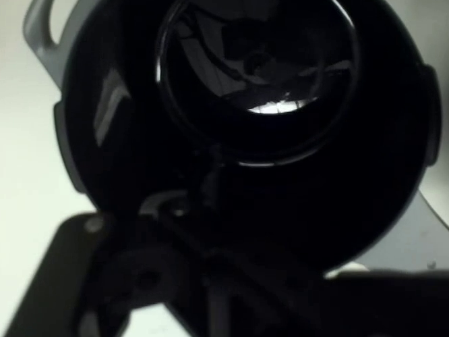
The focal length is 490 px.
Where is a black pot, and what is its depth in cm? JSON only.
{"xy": [318, 165], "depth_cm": 20.8}
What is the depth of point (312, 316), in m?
0.077
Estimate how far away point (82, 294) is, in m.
0.089
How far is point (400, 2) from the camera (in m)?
0.211
